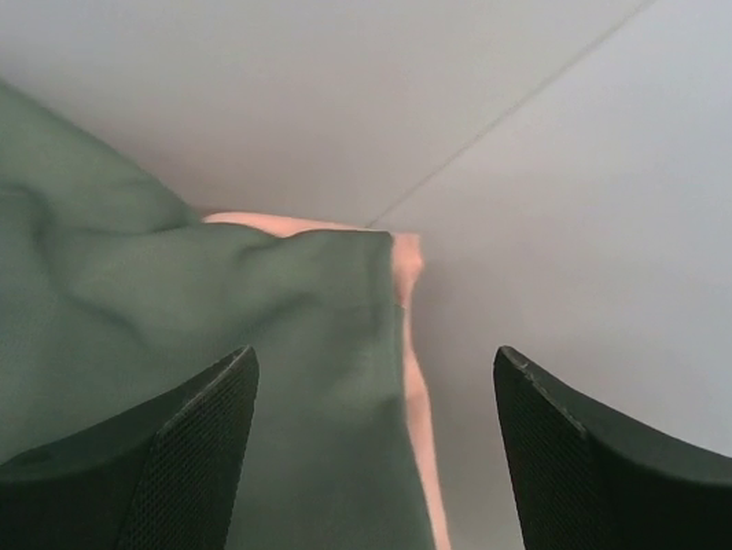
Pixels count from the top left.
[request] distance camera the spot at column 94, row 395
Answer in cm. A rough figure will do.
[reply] Roughly 19 cm.
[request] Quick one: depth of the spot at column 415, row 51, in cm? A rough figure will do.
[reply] Roughly 24 cm.
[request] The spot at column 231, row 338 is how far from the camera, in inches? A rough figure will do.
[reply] Roughly 9 in.
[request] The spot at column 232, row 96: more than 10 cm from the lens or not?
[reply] Yes.
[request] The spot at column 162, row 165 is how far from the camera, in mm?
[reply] Roughly 282 mm.
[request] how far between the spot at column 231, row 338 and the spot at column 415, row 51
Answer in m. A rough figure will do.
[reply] Roughly 0.15 m.
